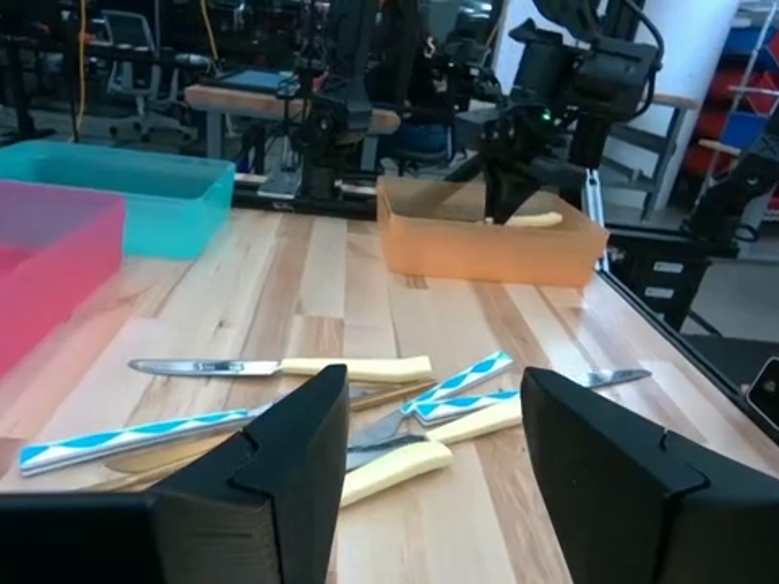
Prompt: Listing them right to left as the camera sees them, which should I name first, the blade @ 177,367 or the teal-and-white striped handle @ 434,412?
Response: the teal-and-white striped handle

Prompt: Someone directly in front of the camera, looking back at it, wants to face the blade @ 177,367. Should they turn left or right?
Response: right

